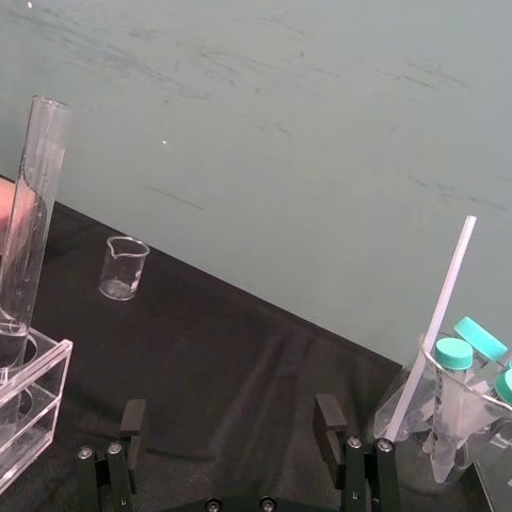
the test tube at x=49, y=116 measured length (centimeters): 13.2
